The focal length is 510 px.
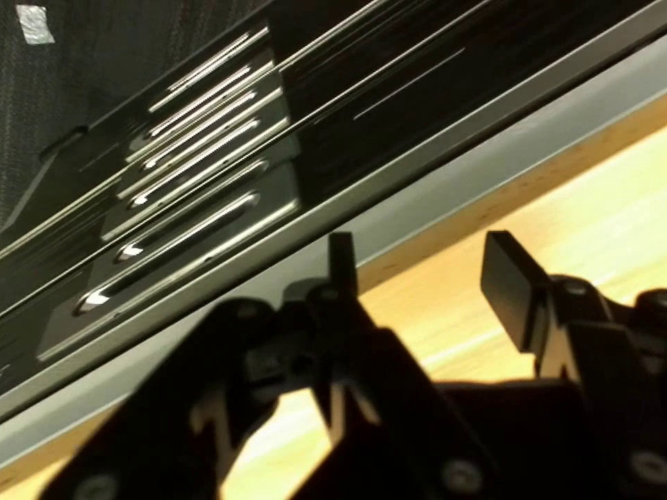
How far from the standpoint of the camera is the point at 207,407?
0.310 ft

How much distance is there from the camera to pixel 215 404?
9.8 centimetres

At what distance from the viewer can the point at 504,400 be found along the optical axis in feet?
0.29

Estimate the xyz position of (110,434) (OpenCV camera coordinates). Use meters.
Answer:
(-0.036, 0.030, 0.084)

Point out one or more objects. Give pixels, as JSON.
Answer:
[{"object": "grey rail", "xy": [412, 215]}]

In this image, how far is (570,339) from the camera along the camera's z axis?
0.316 ft

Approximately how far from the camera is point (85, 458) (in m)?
0.08

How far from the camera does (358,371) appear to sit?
0.09 m

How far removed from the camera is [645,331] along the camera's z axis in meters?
0.11

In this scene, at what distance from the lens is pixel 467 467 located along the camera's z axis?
0.223 feet
